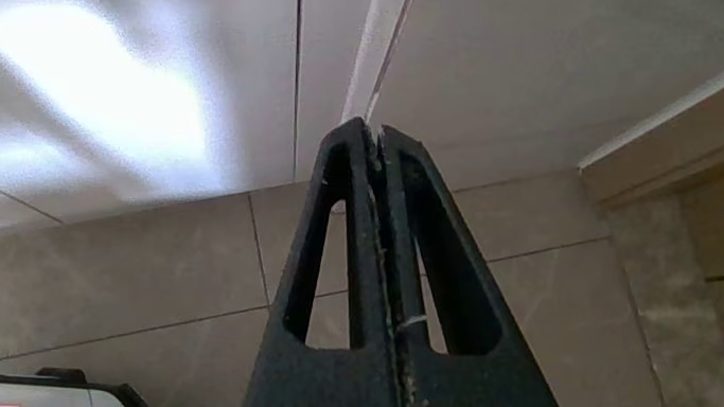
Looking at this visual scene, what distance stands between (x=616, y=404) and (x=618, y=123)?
1.954 ft

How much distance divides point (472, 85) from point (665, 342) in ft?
3.117

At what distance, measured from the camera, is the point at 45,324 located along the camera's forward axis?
1.237 metres

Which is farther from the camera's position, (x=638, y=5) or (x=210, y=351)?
(x=210, y=351)

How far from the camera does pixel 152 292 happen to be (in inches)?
50.21

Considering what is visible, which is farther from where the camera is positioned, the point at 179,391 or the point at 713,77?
the point at 179,391

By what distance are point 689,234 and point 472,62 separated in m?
1.014

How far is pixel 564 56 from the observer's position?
2.177 ft

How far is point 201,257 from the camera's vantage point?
1.302 meters

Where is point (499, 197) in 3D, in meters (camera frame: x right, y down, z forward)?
(0.282, -0.011, 1.437)

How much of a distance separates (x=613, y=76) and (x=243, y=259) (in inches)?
30.64

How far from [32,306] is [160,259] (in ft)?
0.830

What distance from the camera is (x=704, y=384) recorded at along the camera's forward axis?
4.587 feet

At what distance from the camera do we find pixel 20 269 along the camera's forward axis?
4.099 ft

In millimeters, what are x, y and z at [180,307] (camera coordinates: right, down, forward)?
(-346, 200, 1278)

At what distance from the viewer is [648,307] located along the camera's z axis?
4.654 ft

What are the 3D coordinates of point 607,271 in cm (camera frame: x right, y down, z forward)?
(49.6, 13.9, 142.6)

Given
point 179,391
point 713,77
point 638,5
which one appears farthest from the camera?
point 179,391

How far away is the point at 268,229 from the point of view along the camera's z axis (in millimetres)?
1331

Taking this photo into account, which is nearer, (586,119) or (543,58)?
(543,58)

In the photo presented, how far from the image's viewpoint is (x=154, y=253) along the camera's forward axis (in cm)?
128.9

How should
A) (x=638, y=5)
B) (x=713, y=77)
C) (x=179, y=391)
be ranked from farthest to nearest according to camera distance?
(x=179, y=391) → (x=713, y=77) → (x=638, y=5)

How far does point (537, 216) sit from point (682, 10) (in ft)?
2.821
